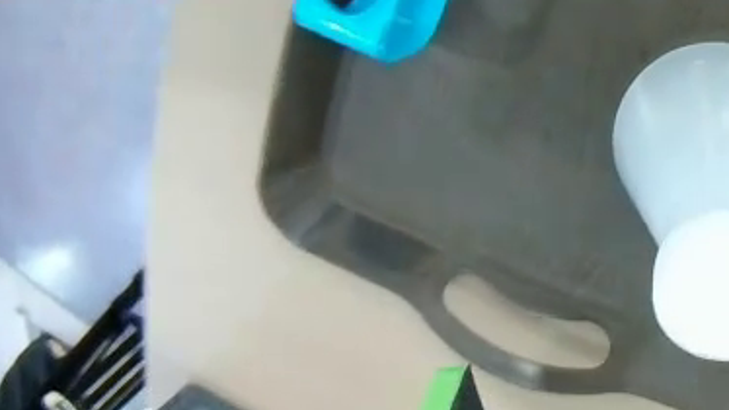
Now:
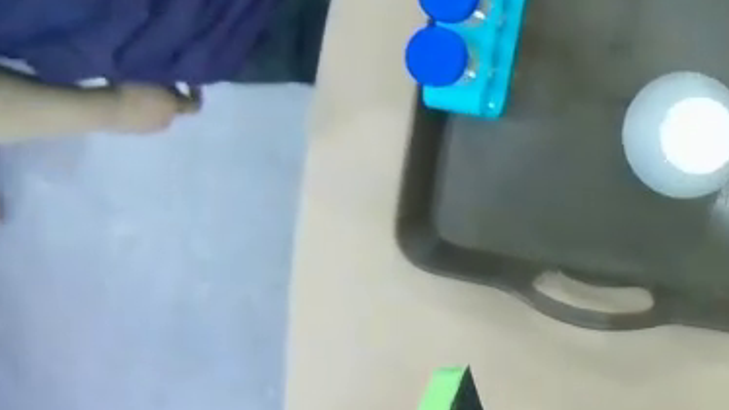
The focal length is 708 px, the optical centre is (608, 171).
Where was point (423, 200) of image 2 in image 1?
[309, 139]
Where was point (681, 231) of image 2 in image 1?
hidden
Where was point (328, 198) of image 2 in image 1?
[192, 101]
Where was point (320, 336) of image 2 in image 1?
[181, 269]
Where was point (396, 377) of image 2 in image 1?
[268, 339]
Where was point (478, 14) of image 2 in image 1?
out of view
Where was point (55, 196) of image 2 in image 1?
out of view
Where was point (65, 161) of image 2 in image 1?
out of view
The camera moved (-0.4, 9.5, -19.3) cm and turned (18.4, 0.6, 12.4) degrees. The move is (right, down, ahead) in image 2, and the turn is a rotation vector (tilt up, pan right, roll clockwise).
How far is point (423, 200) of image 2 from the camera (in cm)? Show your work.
Same point in image 1: (309, 139)
Lens distortion: too large to triangulate
Estimated depth ≈ 49.3 cm
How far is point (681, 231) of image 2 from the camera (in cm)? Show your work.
Same point in image 1: hidden, so can't triangulate
Estimated depth ≈ 49.1 cm
